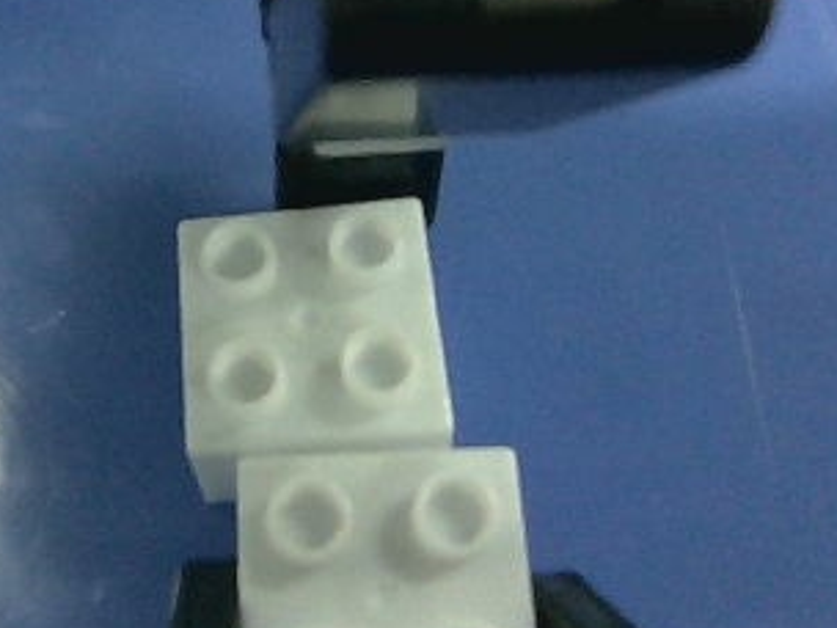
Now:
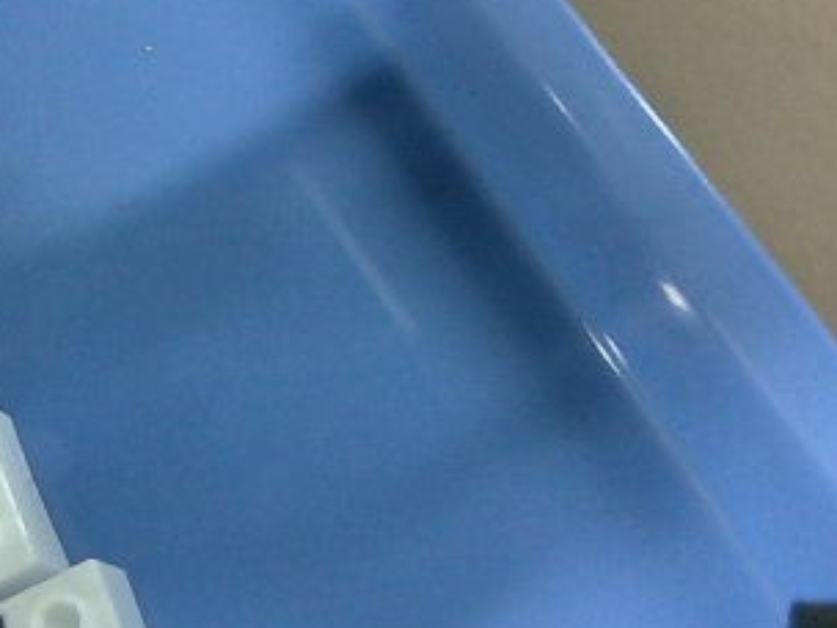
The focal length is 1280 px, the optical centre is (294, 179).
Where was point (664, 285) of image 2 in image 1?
out of view
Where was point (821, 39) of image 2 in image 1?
out of view
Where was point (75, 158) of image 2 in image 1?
hidden
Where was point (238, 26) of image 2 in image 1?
out of view
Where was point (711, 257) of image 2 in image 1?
out of view
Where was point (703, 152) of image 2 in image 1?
out of view
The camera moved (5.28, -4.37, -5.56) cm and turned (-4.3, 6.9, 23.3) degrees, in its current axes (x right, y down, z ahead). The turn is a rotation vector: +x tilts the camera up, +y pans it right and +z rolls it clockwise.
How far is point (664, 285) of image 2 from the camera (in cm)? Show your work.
Match in image 1: out of view, so can't triangulate
Depth by eye ≈ 20.2 cm
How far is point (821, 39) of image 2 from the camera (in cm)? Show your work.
Match in image 1: out of view, so can't triangulate
Depth by eye ≈ 24.6 cm
